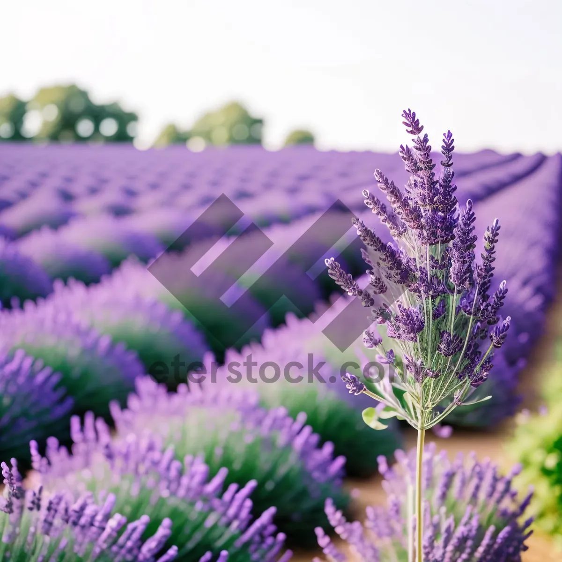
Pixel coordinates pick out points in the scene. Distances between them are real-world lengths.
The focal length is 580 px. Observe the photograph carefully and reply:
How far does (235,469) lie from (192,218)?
5992 millimetres

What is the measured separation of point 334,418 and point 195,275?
216 centimetres

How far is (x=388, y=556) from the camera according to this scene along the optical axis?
1708mm

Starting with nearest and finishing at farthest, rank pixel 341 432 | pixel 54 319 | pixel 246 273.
pixel 341 432 < pixel 54 319 < pixel 246 273

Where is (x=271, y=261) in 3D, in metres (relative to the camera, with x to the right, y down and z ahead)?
(-0.08, -0.17, 5.00)

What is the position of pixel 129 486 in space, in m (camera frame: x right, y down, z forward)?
(-0.45, 0.61, 1.70)

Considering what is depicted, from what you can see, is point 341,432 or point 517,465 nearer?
point 517,465

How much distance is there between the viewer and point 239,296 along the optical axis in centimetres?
445

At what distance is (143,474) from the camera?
68.8 inches

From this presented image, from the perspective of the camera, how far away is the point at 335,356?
3031 millimetres

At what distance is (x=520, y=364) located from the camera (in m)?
2.96

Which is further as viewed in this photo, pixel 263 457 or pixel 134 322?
pixel 134 322

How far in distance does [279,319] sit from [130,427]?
2.59 m

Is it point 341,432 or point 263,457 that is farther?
point 341,432

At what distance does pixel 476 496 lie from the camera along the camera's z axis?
175 centimetres

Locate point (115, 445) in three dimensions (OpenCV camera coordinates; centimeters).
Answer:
(-56, 56, 195)

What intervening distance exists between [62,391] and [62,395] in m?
0.22

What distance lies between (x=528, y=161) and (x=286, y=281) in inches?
1006

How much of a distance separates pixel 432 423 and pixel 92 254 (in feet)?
16.3

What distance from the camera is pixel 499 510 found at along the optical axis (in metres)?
1.78

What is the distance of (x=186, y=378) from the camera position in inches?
146

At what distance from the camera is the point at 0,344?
270 cm

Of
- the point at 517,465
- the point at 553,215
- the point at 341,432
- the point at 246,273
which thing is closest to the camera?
the point at 517,465
